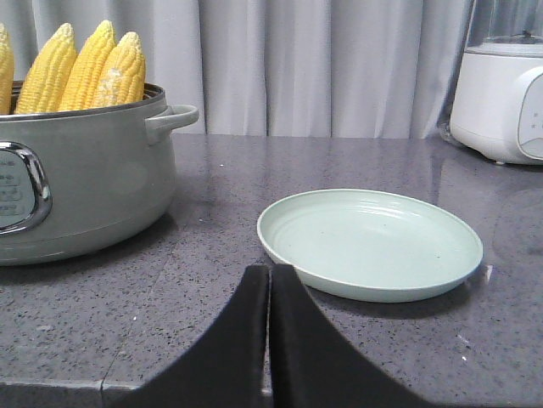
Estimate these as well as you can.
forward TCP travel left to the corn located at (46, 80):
37.5 cm
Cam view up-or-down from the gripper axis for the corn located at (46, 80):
Up
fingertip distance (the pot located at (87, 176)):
27.0 cm
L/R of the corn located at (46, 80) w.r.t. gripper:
Left
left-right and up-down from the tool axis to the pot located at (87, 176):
Left 14.5 cm and down 4.1 cm
